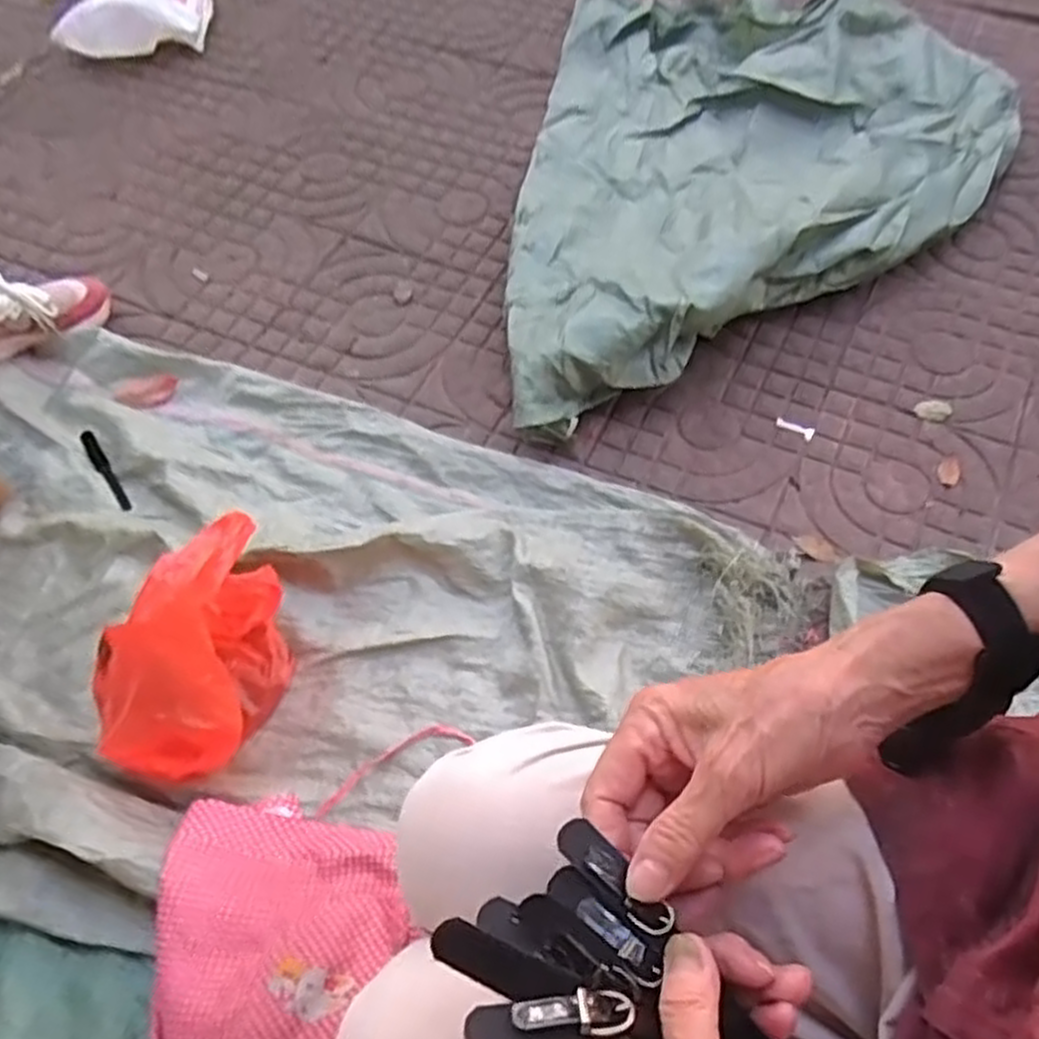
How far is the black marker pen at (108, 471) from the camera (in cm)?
98.6
